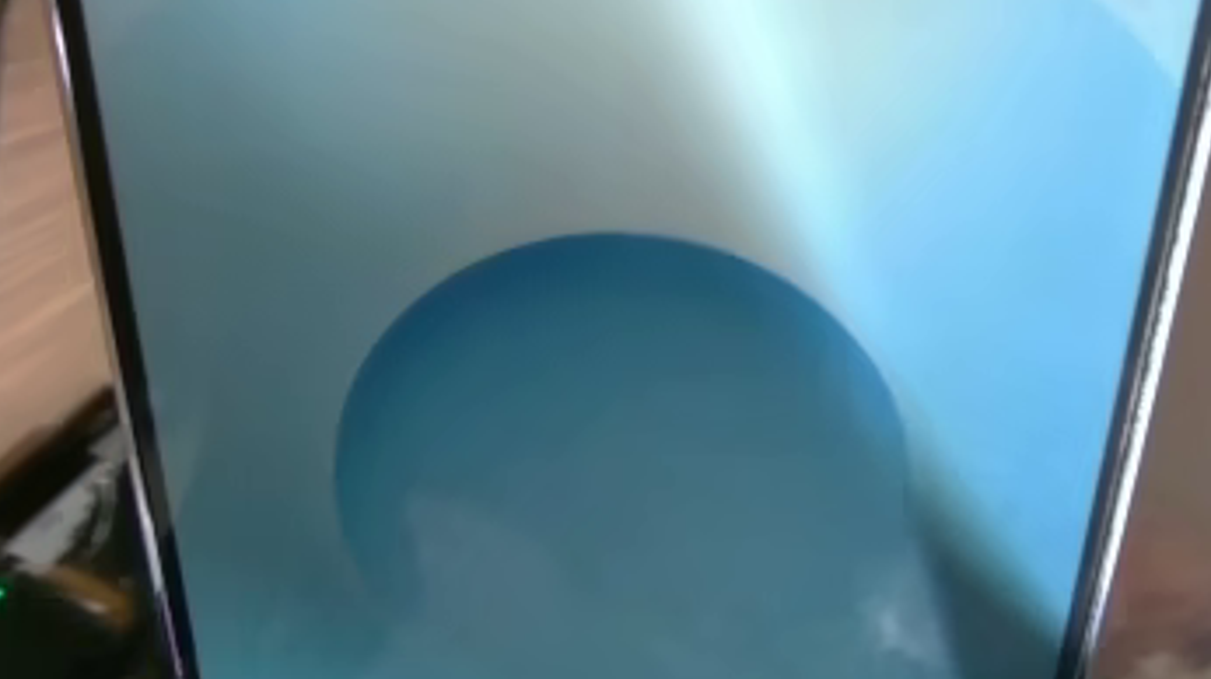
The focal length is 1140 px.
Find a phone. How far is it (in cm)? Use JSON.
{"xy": [642, 110], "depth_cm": 7.3}
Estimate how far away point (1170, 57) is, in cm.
6.9
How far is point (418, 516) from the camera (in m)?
0.085
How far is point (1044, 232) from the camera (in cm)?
7.4
